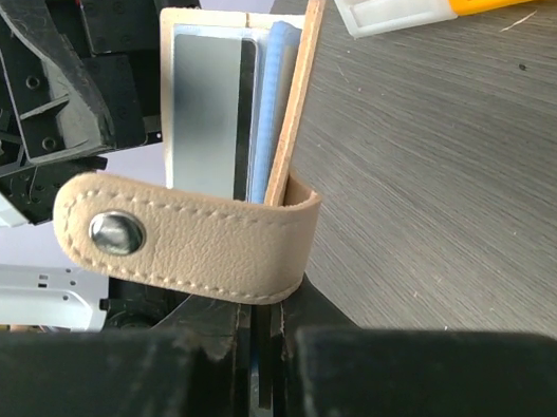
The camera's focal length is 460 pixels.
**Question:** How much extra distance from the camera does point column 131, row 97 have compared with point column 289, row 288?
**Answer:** 0.142m, approximately.

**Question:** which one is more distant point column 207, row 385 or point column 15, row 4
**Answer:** Point column 15, row 4, by depth.

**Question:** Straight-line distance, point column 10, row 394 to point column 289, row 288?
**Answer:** About 0.065m, straight-line.

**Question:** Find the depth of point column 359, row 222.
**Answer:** 0.406m from the camera.

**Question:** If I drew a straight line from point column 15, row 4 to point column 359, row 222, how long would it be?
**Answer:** Straight line: 0.300m.

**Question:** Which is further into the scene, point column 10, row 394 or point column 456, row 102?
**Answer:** The more distant is point column 456, row 102.

